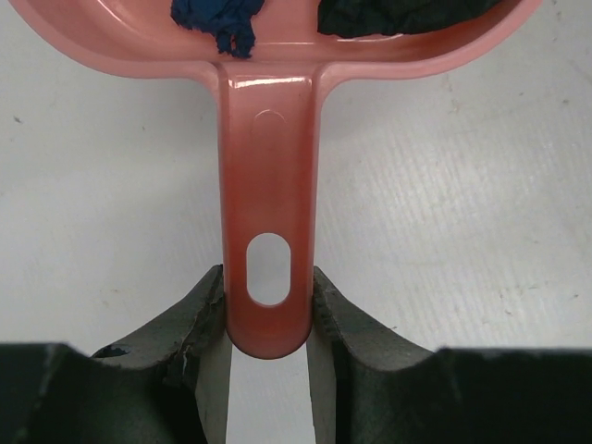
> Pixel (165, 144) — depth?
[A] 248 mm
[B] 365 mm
A
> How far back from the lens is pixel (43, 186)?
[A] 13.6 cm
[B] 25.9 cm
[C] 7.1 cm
B
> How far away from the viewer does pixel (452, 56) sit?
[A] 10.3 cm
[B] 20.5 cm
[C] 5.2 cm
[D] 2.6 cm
A
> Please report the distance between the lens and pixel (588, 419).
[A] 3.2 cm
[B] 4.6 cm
A
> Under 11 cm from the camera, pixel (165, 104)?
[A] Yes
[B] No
B
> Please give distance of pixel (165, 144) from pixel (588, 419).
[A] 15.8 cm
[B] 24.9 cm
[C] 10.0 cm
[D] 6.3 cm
B
